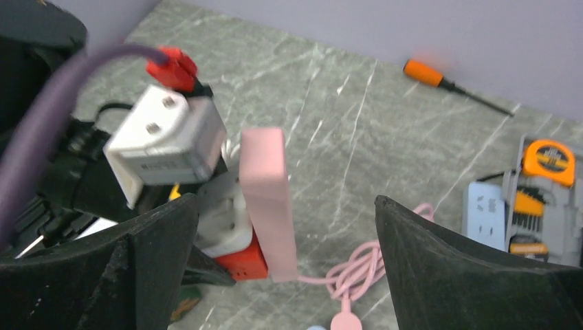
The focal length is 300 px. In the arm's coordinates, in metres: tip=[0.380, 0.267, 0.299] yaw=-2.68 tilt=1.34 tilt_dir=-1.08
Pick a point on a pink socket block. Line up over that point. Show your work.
Pink socket block: at (264, 181)
Spot straight below the gripper: (325, 272)
Error right in the image ≈ -0.017 m
Error up in the image ≈ 0.020 m
Image right, in the arm's axes = (cos(yaw), sin(yaw)) = (cos(-2.68), sin(-2.68)) = (-0.895, -0.445)
Image up, in the arm's axes = (-sin(yaw), cos(yaw)) = (0.445, -0.895)
Move = error right · image right + error up · image up = -0.017 · (-0.895, -0.445) + 0.020 · (0.445, -0.895) = (0.024, -0.010) m
Target = tip + move = (0.380, 0.267) + (0.024, -0.010) = (0.404, 0.257) m
Length of the move = √(0.024² + (-0.010)²) = 0.026 m
Lined up already (within 0.02 m)? 0.026 ≥ 0.02, so no
